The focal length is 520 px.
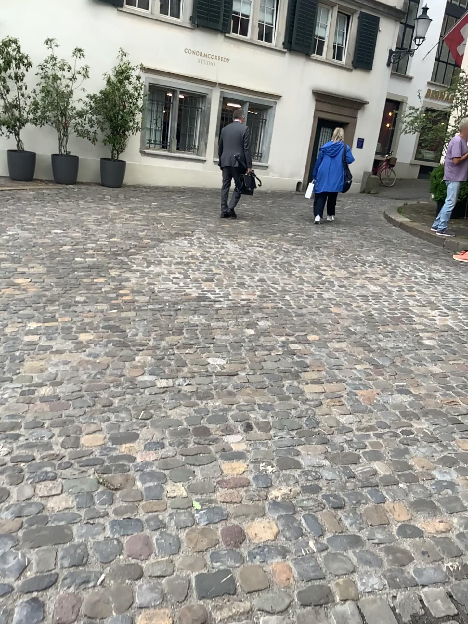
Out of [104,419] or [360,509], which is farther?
[104,419]

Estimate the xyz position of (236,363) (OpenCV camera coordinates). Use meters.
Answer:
(0.02, 0.35, 3.16)

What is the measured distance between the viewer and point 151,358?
3.13 m

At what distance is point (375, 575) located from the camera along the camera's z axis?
1692 mm

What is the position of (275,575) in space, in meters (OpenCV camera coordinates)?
(0.13, 0.86, 1.65)

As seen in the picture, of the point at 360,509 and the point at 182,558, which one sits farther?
the point at 360,509

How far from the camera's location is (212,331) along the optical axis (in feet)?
11.9

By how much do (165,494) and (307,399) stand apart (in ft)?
3.52

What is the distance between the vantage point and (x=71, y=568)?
1613 millimetres

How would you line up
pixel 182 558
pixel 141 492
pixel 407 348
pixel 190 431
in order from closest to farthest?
pixel 182 558, pixel 141 492, pixel 190 431, pixel 407 348

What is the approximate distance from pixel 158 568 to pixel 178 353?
1.68 meters

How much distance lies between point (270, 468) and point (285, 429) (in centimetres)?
33

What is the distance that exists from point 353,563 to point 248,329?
2.13m

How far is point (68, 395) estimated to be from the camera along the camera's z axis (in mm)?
2637

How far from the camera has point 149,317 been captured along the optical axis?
3.80 metres

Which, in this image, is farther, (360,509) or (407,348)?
(407,348)

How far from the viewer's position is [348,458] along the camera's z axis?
7.50ft

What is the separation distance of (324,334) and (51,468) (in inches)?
87.9

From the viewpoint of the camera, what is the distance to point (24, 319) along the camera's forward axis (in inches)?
140

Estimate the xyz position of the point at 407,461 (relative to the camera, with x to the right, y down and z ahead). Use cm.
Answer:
(77, 69, 230)

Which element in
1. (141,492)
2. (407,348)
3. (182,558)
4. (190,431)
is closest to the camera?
(182,558)

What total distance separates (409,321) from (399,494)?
7.59ft

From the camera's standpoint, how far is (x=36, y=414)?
2441 millimetres
